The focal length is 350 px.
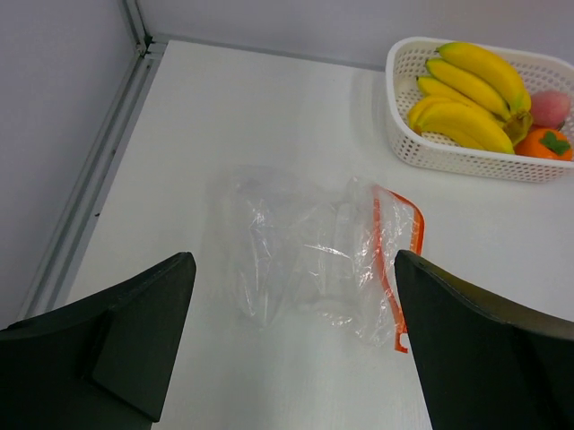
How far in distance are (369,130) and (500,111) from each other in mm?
211

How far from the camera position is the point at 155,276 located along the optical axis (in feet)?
0.367

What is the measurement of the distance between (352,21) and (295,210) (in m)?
0.365

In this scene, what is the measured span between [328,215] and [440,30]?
0.398 meters

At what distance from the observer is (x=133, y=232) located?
48.8 cm

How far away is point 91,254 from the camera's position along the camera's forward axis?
47.0 centimetres

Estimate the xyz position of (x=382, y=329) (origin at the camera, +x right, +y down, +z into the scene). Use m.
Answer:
(0.119, 0.149, 0.458)

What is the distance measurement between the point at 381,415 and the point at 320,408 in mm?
74

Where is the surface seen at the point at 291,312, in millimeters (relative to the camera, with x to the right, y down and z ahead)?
(0, 127, 459)

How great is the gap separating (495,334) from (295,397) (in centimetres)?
39.3

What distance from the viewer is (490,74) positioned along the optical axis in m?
0.562

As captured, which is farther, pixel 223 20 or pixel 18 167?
pixel 223 20

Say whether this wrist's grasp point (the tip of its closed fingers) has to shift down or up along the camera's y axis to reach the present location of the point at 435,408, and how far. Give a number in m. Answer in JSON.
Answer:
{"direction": "down", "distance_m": 0.041}

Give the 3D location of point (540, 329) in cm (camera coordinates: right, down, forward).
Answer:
(4.9, 2.2, 6.8)

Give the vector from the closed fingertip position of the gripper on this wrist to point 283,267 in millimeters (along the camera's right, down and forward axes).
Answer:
(-12, 52, 335)

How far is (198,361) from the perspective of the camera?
42.3cm

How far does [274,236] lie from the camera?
503mm

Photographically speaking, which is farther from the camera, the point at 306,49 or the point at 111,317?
the point at 306,49

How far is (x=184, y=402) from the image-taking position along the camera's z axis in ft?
1.320

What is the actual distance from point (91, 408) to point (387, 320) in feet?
1.427

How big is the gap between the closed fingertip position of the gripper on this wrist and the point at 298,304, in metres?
0.330

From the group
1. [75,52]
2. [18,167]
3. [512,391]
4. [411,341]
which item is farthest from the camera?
[75,52]

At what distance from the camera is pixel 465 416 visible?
89 millimetres

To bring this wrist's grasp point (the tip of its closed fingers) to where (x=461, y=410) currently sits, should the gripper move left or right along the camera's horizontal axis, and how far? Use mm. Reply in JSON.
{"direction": "right", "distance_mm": 43}

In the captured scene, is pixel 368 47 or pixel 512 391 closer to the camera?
pixel 512 391

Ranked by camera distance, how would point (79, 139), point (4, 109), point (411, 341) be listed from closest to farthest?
point (411, 341) → point (4, 109) → point (79, 139)

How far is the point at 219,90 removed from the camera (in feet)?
2.031
